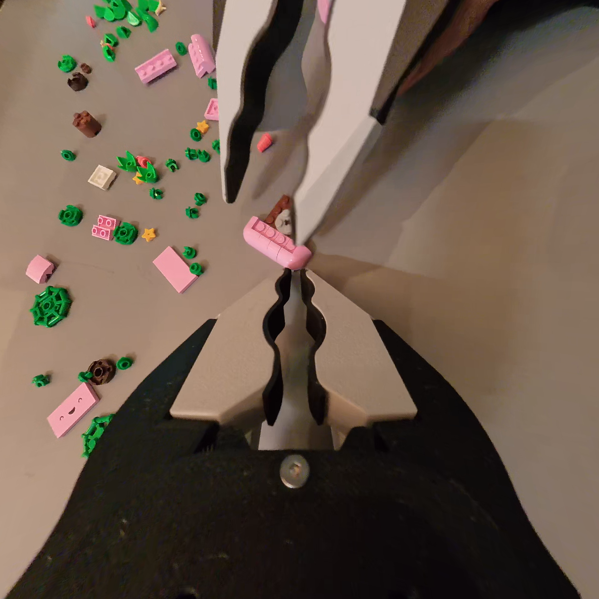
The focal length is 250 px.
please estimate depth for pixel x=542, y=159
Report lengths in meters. Approximately 0.145 meters.
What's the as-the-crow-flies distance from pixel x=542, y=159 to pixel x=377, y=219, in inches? Approximately 3.9 inches.
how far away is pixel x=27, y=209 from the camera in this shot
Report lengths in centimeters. Approximately 20.5 centimeters.
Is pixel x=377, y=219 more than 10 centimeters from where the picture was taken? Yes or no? Yes.
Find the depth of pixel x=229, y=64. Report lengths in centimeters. Approximately 11.4 centimeters.
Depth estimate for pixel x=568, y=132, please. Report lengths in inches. Approximately 5.7 inches.
